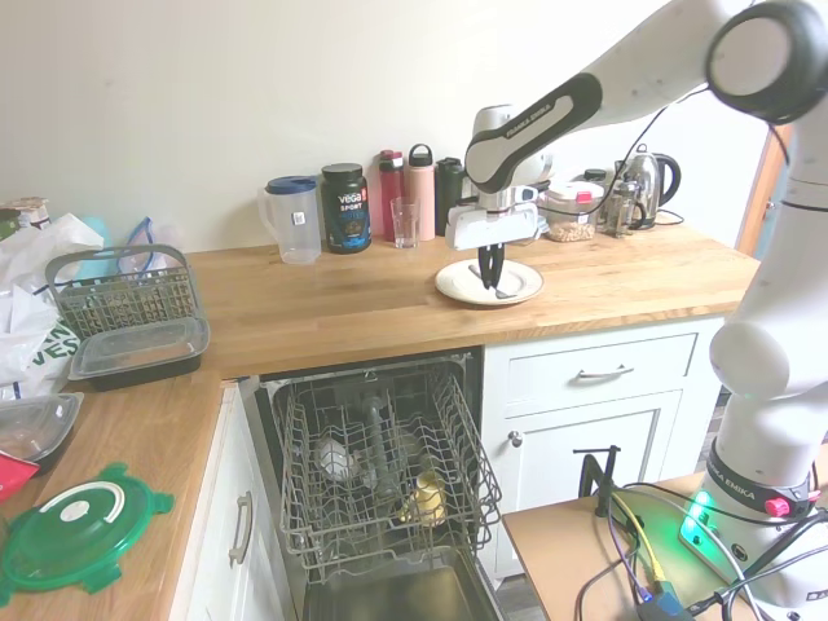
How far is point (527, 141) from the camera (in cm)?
75.2
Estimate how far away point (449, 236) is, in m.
0.966
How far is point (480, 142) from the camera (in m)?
0.807
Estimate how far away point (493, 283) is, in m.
1.051
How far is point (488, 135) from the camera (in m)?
0.800
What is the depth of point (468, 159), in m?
0.829
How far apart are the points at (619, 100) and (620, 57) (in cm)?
5.2
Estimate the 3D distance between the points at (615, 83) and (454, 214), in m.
0.360
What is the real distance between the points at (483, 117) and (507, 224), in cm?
20.7
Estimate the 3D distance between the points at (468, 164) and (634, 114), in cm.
25.1
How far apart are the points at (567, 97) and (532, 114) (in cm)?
5.5
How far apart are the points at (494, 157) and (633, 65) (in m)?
0.220
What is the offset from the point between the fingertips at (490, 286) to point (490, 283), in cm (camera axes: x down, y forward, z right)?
-0.4, -1.6, -0.2
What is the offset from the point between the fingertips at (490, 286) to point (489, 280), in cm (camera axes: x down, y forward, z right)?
-1.2, -2.2, -0.6
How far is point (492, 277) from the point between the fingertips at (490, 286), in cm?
2.7
